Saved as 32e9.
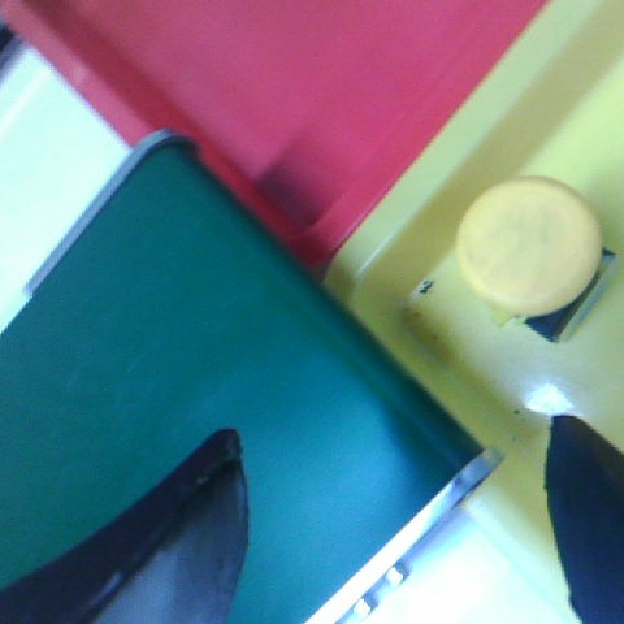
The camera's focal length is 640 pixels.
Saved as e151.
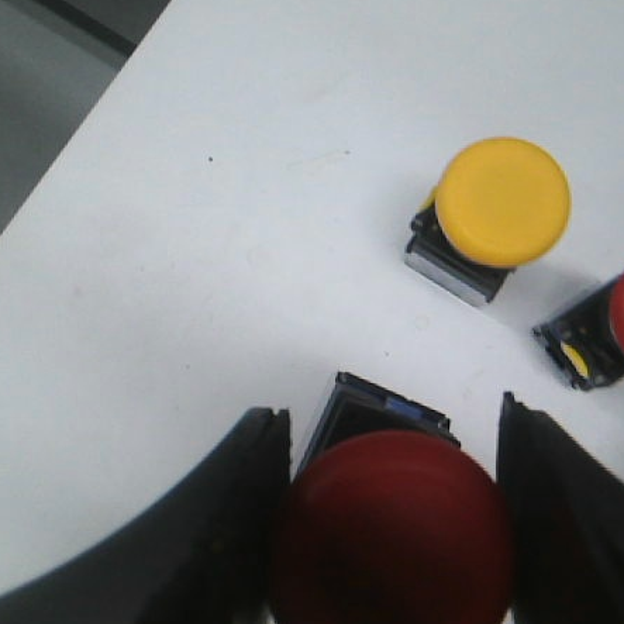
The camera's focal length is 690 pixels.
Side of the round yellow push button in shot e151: right.
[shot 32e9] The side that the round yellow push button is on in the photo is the right.
